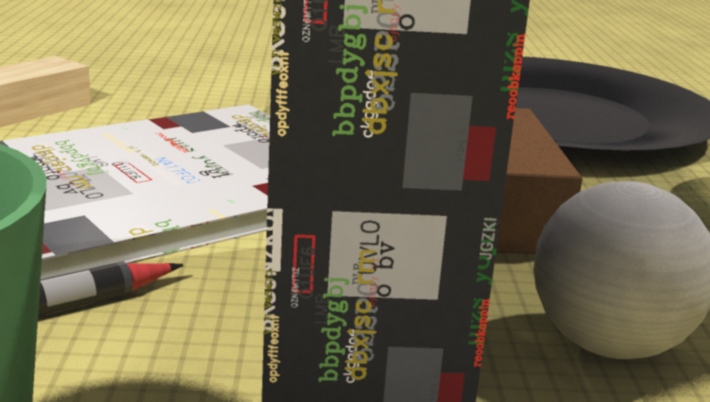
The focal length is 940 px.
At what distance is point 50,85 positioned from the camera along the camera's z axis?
0.58m

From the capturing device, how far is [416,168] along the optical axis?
25.2cm

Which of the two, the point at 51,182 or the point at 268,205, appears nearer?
the point at 268,205

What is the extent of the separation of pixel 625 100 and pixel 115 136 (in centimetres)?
36.5

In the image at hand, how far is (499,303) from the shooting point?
1.290ft

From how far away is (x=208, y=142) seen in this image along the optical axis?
0.52m

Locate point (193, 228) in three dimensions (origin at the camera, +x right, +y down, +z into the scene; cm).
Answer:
(-7.2, 1.2, 42.1)

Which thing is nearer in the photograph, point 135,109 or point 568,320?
point 568,320

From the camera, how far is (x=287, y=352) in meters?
0.27

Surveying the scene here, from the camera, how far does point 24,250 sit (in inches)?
8.07

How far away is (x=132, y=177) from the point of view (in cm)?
46.4

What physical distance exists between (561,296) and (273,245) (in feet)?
0.41

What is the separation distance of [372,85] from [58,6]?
27.94 inches

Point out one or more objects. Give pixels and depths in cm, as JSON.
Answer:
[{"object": "ball", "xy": [624, 270], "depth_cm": 32.2}]

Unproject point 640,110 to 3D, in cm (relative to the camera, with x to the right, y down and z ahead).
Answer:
(20.0, -6.4, 65.9)

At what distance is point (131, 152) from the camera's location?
0.50 m

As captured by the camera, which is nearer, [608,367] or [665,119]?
[608,367]

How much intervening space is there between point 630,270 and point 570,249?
2.3cm
